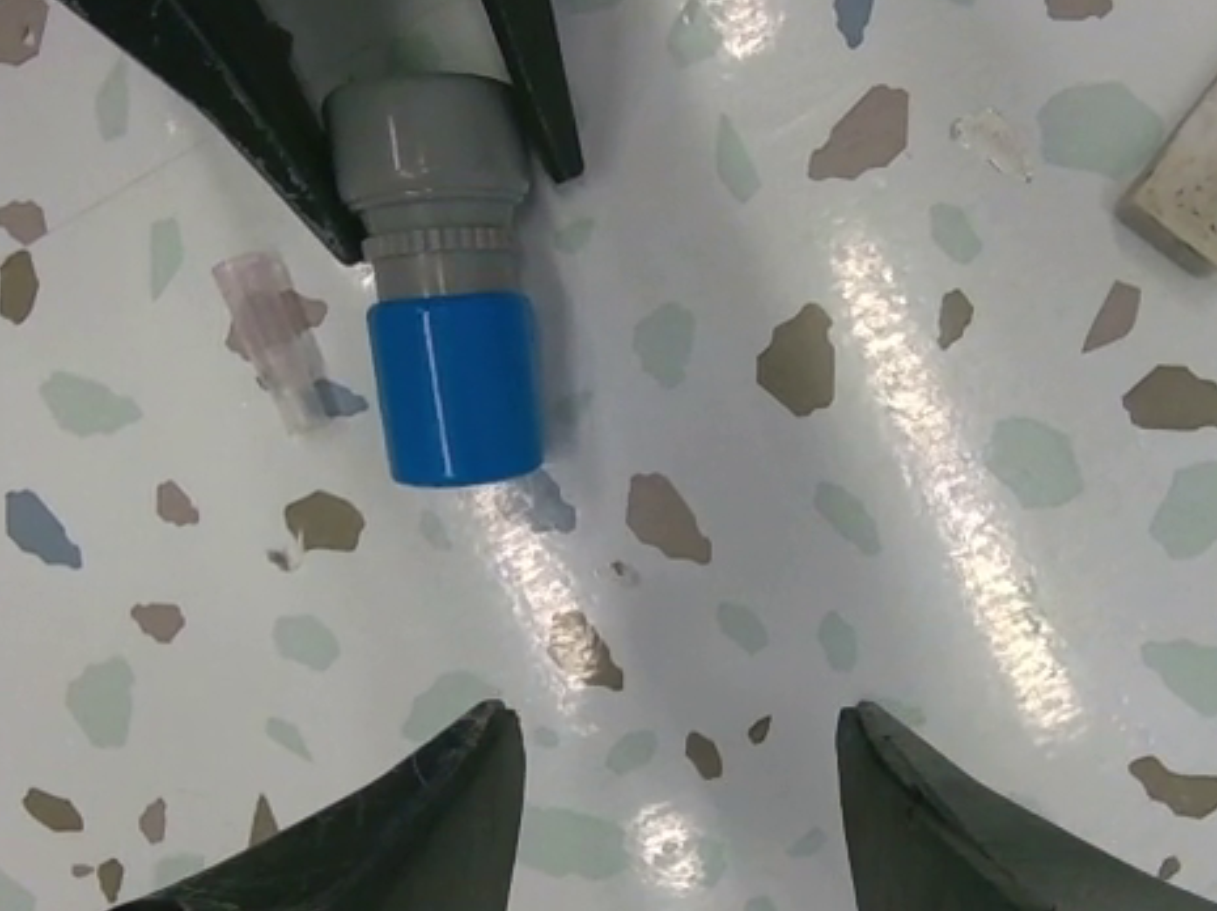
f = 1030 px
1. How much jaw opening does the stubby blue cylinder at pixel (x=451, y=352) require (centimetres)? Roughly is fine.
3 centimeters.
